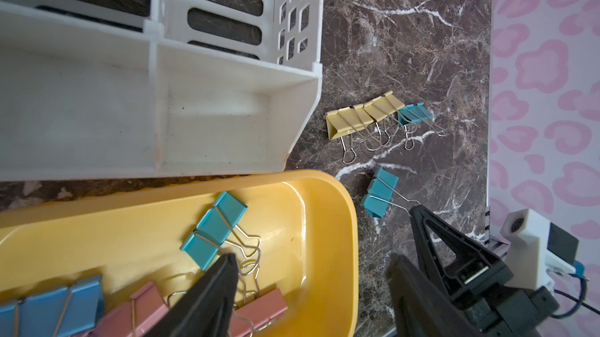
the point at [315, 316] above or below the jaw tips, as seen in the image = below
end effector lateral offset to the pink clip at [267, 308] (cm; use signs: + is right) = -4.0
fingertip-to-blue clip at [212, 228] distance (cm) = 11.3
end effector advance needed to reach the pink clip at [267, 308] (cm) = 5.2
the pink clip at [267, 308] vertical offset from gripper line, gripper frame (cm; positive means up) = -12.8
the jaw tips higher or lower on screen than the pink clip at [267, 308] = higher
